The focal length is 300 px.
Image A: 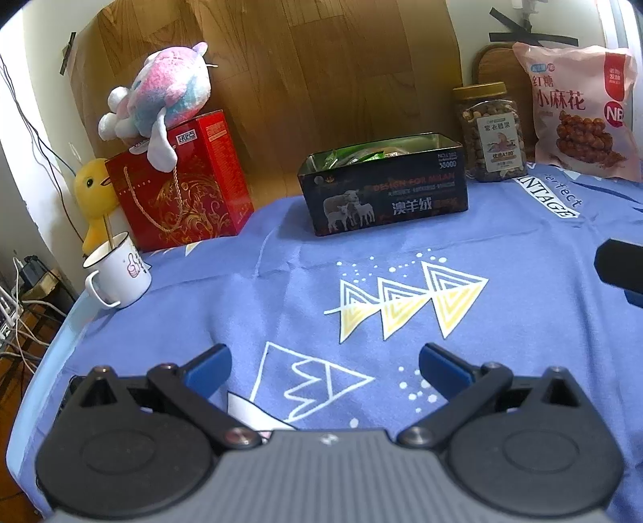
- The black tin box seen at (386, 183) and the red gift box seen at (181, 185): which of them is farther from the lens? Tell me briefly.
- My answer is the red gift box.
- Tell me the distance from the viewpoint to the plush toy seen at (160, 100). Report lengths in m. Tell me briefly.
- Its depth is about 0.304m.
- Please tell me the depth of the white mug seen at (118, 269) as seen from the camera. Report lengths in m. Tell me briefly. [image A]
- Estimated at 0.333m.
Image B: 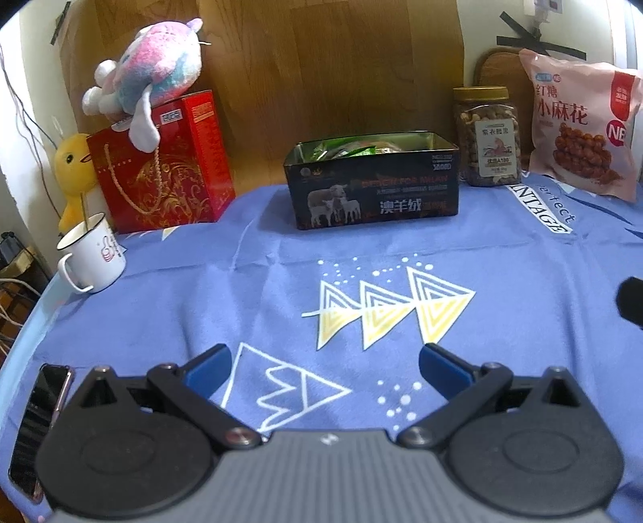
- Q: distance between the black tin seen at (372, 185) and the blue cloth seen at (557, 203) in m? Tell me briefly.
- Looks like 0.261m.
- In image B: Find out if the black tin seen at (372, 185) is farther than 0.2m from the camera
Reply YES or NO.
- YES
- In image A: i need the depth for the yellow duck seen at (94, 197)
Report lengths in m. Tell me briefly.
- The yellow duck seen at (94, 197) sits about 0.390m away.
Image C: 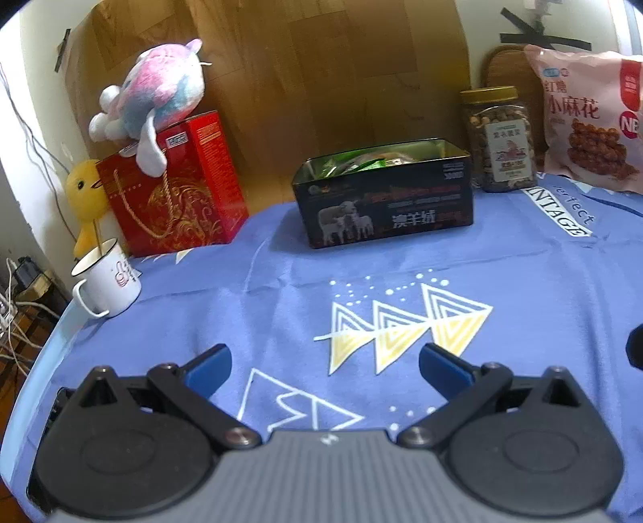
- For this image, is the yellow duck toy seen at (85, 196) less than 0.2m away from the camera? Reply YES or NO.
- NO
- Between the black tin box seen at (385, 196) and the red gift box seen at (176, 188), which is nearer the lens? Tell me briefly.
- The black tin box, I think.
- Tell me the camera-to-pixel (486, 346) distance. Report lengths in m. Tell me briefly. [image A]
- It's 0.188m away.
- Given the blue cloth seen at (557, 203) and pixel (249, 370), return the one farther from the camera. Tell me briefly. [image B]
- The blue cloth seen at (557, 203) lies farther out.
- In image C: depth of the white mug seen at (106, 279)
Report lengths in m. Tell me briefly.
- About 0.313m.
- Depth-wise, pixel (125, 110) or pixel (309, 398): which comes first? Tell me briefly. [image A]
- That's pixel (309, 398).
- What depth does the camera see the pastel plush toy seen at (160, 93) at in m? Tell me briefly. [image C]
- Around 0.274m.
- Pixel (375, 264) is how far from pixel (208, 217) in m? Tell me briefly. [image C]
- The distance is about 0.258m.
